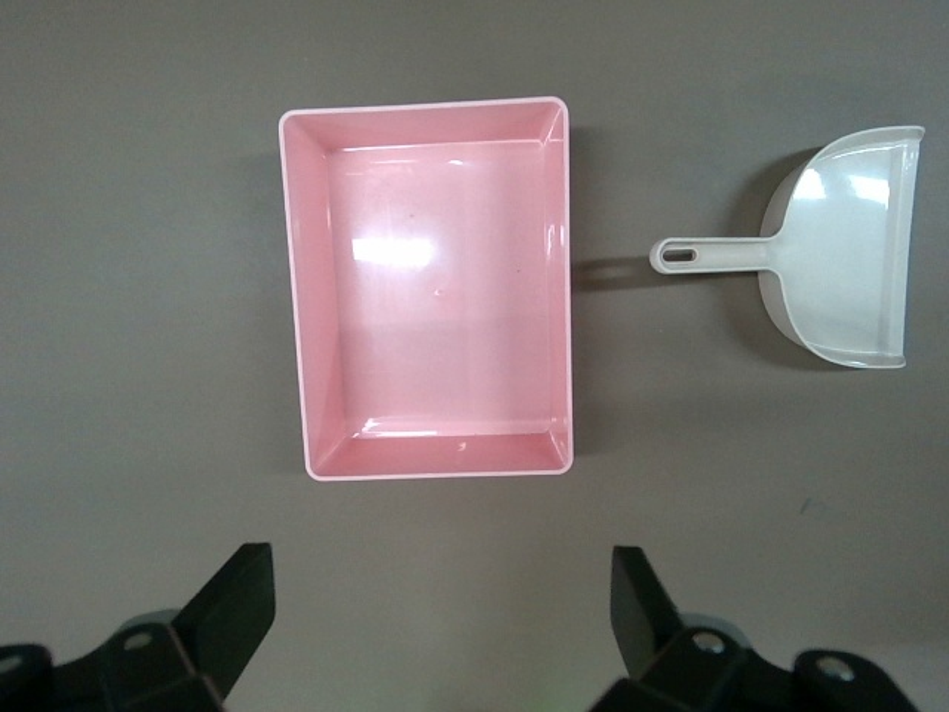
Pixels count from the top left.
how to center the jaws on the handle? left or right, up or down, how much
In cm, please. Answer in JSON. Use signs: + is right and down.
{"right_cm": 21.5, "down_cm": -12.3}

By how much should the gripper move forward to bring its tips level with the handle? In cm, please. Answer in JSON.
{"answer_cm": 37.1}

